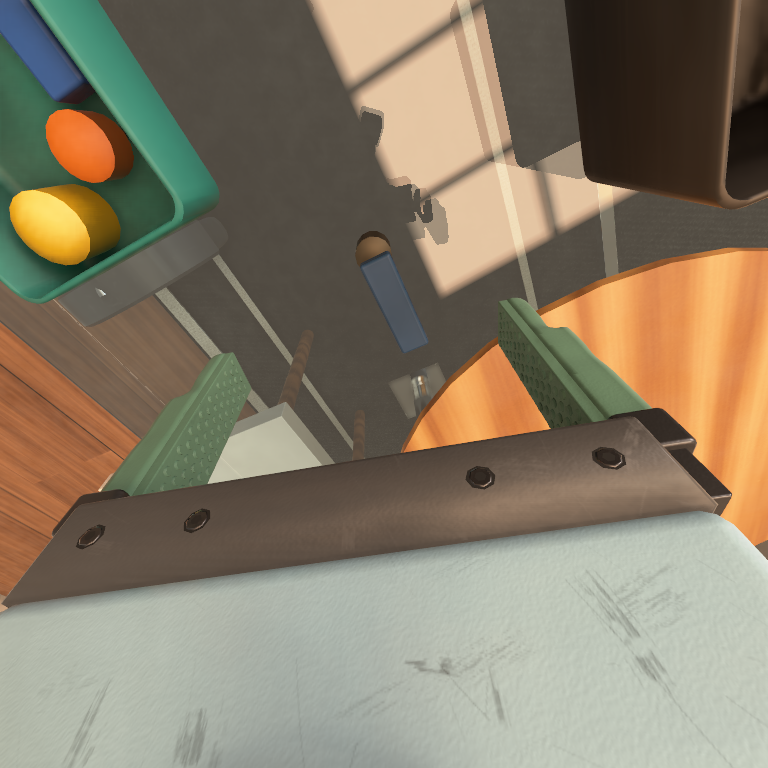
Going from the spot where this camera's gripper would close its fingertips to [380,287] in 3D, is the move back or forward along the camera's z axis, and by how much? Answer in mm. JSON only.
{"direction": "forward", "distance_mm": 42}

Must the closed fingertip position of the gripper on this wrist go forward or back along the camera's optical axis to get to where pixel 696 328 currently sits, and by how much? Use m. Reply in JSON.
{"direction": "forward", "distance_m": 0.087}

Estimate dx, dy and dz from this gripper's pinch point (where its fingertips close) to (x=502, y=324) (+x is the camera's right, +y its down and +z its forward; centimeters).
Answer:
(5.4, -0.7, -1.4)

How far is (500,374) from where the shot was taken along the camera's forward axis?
0.255 meters

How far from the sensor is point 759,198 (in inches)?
4.48

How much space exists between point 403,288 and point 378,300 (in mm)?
15

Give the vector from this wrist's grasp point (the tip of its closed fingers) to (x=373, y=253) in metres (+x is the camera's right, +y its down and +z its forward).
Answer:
(0.002, -0.054, 0.038)

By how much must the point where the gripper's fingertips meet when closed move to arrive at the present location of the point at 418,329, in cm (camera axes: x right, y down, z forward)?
(2.8, -1.7, 5.8)

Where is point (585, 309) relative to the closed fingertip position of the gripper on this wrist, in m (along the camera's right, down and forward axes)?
(0.137, -0.032, 0.077)

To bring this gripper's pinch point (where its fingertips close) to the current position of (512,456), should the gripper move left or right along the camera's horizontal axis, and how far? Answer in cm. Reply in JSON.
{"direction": "right", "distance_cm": 3.0}

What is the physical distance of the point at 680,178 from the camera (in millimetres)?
124

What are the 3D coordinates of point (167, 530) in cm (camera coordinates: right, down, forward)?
(-3.8, 2.6, 6.3)

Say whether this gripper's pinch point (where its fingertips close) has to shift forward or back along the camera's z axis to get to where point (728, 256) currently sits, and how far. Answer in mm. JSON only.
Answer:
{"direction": "forward", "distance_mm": 60}

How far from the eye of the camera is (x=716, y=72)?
9.8 centimetres

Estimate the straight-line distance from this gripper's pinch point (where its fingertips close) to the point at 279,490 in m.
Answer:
0.094

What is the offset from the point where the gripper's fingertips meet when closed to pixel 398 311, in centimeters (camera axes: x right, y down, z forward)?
(1.6, -2.6, 5.1)

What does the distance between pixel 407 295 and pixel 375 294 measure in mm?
18

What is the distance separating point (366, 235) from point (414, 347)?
2.72 inches

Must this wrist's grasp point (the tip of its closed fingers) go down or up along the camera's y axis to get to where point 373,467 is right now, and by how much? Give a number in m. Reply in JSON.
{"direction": "down", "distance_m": 0.031}

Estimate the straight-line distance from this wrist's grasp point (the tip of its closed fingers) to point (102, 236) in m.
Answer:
0.154
